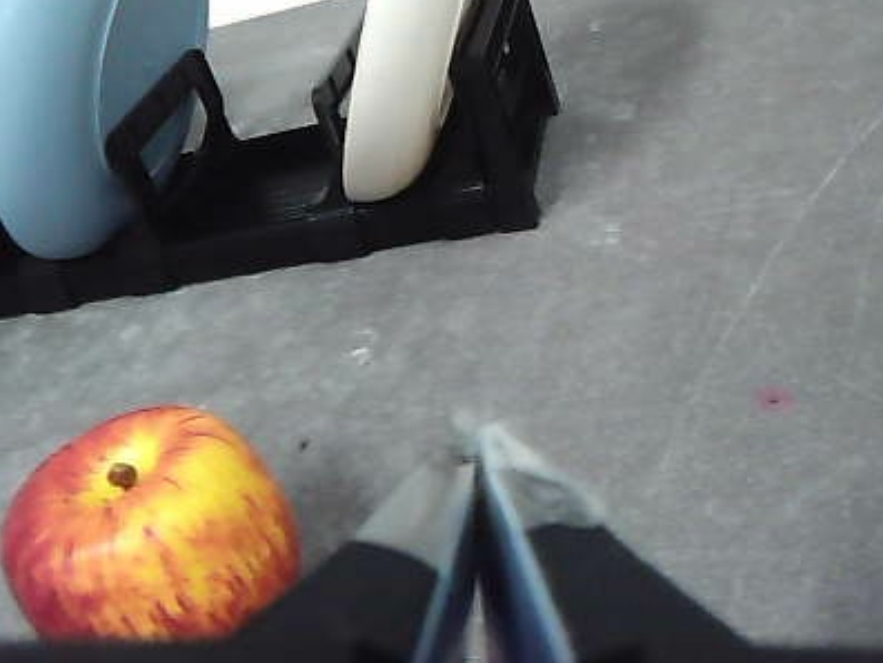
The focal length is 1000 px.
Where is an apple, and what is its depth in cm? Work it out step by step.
Location: (147, 526)
Endpoints: (3, 522), (294, 522)
Size in the image = 294 - 3 = 291 px
Real size: about 7.3 cm
Distance from the camera = focal length * real size / size in the image = 1000 * 7.3 / 291 = 25.1 cm
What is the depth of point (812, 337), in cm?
31.7
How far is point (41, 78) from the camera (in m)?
0.386
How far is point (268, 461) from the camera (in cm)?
34.9
